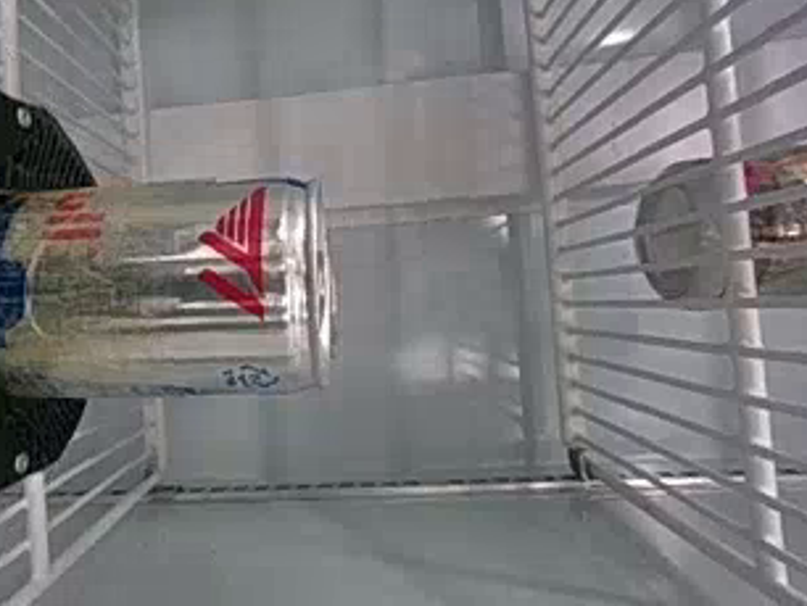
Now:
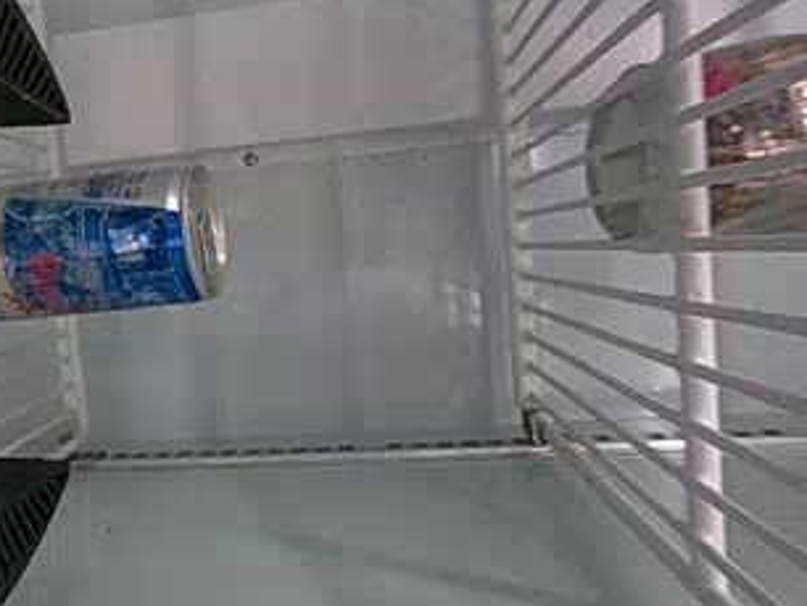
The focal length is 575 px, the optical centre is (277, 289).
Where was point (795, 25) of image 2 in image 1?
[783, 126]
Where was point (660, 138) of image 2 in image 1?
[711, 221]
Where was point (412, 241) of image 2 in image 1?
[462, 297]
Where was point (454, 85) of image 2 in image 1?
[502, 165]
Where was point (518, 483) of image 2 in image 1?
[574, 513]
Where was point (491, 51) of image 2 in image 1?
[534, 138]
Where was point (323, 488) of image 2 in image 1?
[398, 517]
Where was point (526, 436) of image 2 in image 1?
[573, 473]
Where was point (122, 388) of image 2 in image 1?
[193, 428]
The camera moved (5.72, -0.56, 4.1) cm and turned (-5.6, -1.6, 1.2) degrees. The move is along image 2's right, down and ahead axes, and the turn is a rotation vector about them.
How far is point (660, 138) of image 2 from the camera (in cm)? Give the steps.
Same point in image 1: (711, 221)
Lens distortion: small
With the camera's turn undone = (711, 221) rotated by (5.6, 1.6, -1.2) degrees = (743, 151)
Shift in x = 743 - 660 = 83 px
Pixels from centre = 743 - 277 = 466 px
Depth = (focal length * move right - pixels from centre * move ahead) / shift = (575 * 5.72 - 466 * 4.1) / 83 = (3289 - 1910.6) / 83 = 1378.4 / 83 = 16.6 cm
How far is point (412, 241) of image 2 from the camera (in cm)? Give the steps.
Same point in image 1: (462, 297)
Lens distortion: small
With the camera's turn undone = (462, 297) rotated by (5.6, 1.6, -1.2) degrees = (480, 236)
Shift in x = 480 - 412 = 68 px
Pixels from centre = 480 - 277 = 203 px
Depth = (focal length * move right - pixels from centre * move ahead) / shift = (575 * 5.72 - 203 * 4.1) / 68 = (3289 - 832.3) / 68 = 2456.7 / 68 = 36.1 cm
